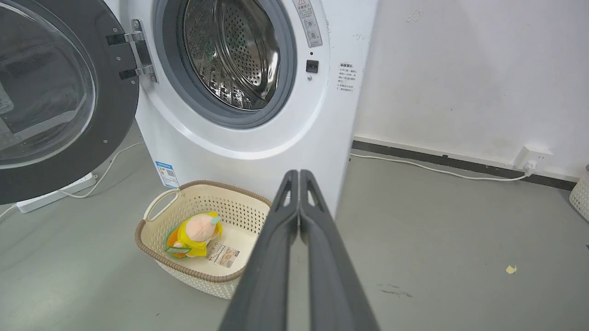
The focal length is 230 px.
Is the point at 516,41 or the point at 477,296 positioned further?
the point at 516,41

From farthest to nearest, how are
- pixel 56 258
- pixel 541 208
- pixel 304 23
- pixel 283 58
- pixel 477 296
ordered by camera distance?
pixel 541 208 > pixel 56 258 > pixel 477 296 > pixel 283 58 > pixel 304 23

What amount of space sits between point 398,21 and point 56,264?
4.177 feet

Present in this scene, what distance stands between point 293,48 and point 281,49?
0.072 ft

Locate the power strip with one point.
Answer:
[55,192]

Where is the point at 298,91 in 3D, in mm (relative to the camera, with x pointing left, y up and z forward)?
(-10, 145, 456)

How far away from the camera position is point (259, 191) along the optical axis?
0.638m

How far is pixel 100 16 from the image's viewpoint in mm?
426

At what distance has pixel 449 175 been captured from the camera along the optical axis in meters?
0.927

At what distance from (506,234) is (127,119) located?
113.5 cm

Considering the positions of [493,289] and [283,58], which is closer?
[283,58]

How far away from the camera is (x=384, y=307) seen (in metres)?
0.529

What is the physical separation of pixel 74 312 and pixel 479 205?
48.36 inches

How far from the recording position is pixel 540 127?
773 mm

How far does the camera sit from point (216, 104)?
1.948 feet

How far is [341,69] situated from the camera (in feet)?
1.273

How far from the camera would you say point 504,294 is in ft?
1.778

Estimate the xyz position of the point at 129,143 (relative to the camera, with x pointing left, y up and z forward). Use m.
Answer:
(0.806, 0.095, 1.094)
